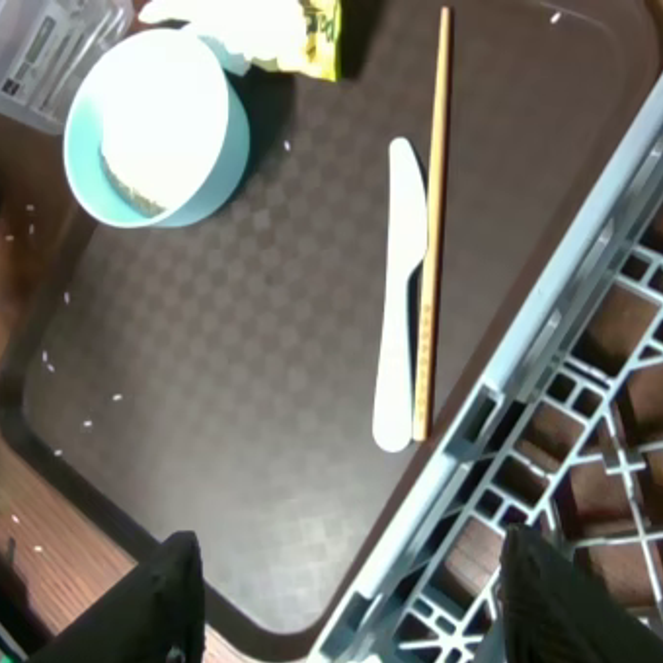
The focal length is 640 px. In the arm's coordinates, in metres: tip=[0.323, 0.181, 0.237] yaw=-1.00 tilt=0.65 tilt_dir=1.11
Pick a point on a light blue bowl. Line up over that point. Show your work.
Light blue bowl: pixel (164, 59)
Going straight down, the gripper lands at: (523, 471)
Error right in the picture ≈ -0.199 m
Error up in the picture ≈ 0.242 m
Picture right, in the arm's axes = (cos(yaw), sin(yaw)) = (cos(-1.00), sin(-1.00)) = (0.540, -0.841)
Picture up, in the arm's axes = (-sin(yaw), cos(yaw)) = (0.841, 0.540)
Move = error right * picture right + error up * picture up = -0.199 * (0.540, -0.841) + 0.242 * (0.841, 0.540) = (0.096, 0.298) m
Target = tip + move = (0.323, 0.181) + (0.096, 0.298) = (0.419, 0.479) m
Distance to move = sqrt(0.096^2 + 0.298^2) = 0.313 m
Lined up already (within 0.02 m)? 0.313 >= 0.02, so no
